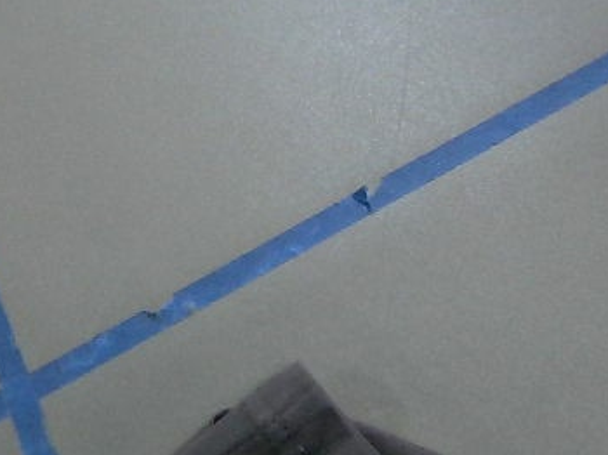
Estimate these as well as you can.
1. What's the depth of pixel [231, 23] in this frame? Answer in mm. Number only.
315
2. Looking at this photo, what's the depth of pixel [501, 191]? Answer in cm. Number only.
26.1
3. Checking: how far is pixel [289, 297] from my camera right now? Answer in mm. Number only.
259
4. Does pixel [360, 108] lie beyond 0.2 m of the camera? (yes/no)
Yes
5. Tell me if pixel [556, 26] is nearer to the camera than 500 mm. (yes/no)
Yes
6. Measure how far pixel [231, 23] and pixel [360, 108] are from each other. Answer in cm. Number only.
6.6
